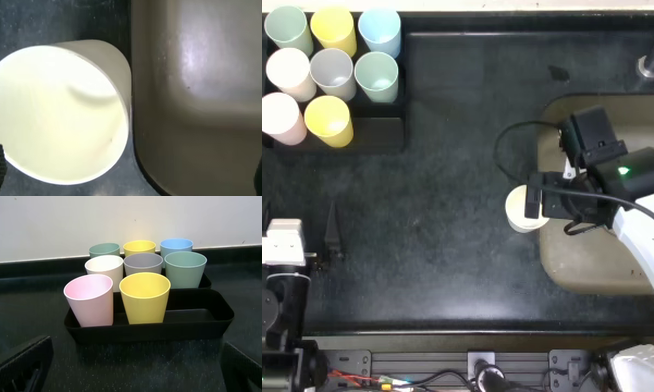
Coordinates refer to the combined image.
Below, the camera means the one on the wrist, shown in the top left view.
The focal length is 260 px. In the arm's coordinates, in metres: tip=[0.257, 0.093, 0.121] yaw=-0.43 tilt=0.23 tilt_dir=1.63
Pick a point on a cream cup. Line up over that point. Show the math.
Cream cup: at (60, 115)
Going straight down, the gripper lands at: (154, 42)
Error right in the picture ≈ -0.057 m
Error up in the picture ≈ -0.018 m
Picture right, in the arm's axes = (cos(yaw), sin(yaw)) = (cos(-0.43), sin(-0.43)) = (0.909, -0.417)
Picture up, in the arm's axes = (-sin(yaw), cos(yaw)) = (0.417, 0.909)
Move = error right × picture right + error up × picture up = -0.057 × (0.909, -0.417) + (-0.018) × (0.417, 0.909) = (-0.059, 0.007) m
New position = tip + move = (0.257, 0.093) + (-0.059, 0.007) = (0.198, 0.100) m
Length of the move = √((-0.059)² + 0.007²) = 0.059 m
Lined up before the move (within 0.02 m)? 0.059 ≥ 0.02, so no
